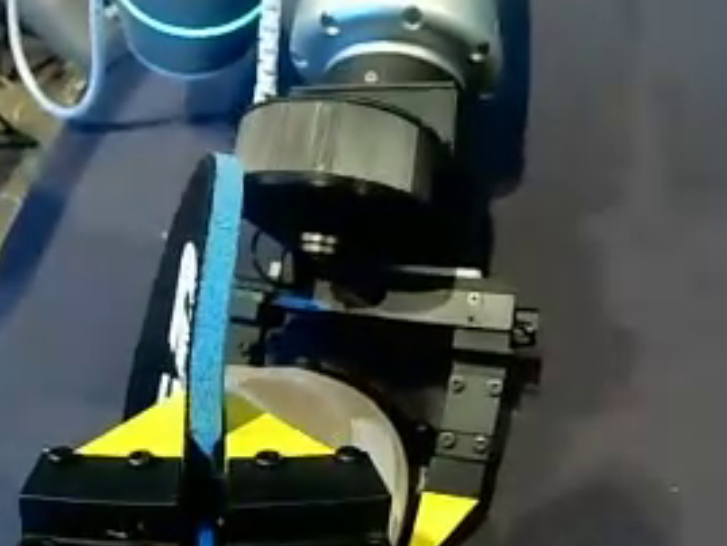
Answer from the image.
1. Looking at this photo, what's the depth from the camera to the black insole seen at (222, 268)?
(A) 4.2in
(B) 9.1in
A
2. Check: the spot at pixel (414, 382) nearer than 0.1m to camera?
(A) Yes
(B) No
B
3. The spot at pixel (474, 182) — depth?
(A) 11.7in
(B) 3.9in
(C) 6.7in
A
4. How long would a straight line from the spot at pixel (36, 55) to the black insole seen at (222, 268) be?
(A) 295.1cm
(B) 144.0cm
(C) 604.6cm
A
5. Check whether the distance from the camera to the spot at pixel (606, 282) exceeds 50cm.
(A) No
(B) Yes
A
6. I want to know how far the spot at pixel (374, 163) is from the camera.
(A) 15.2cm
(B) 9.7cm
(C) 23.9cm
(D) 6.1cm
A
